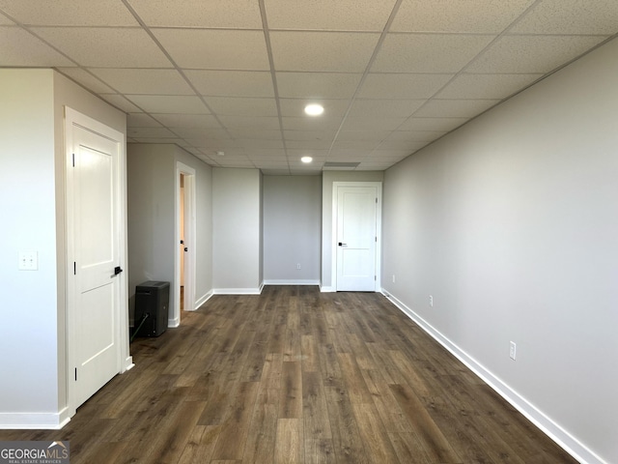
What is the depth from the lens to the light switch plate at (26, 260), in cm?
214.3
